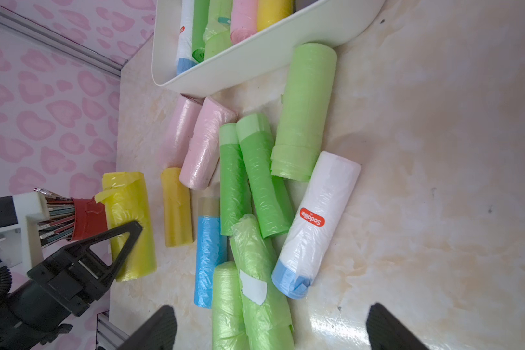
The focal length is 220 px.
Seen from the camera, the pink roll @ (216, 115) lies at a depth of thirty-two centimetres.
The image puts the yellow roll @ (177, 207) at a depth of thirty-seven centimetres.
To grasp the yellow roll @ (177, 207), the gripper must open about four centimetres.
